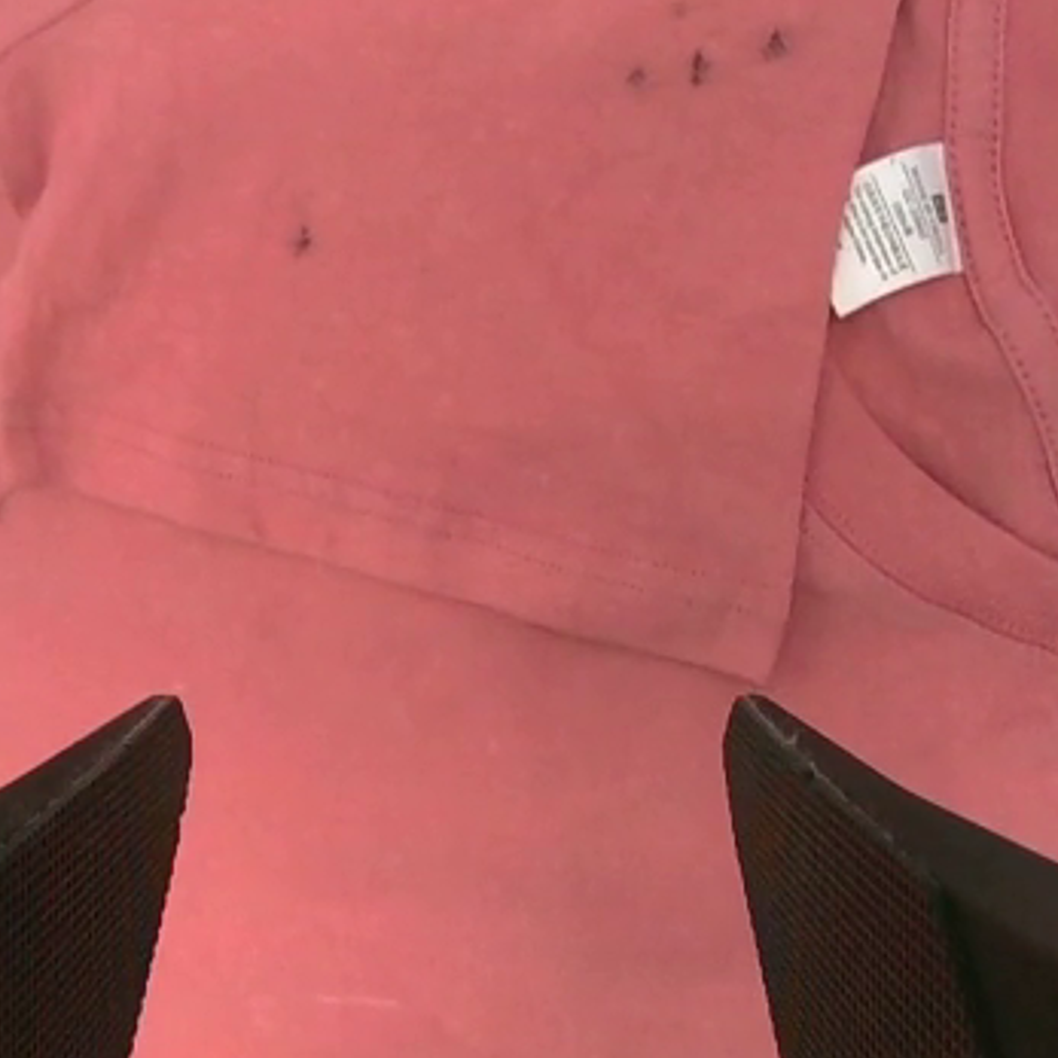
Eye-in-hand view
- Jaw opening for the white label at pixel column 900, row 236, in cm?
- My estimate is 2.2 centimetres.
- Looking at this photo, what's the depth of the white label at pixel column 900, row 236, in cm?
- Roughly 22.8 centimetres from the viewpoint.
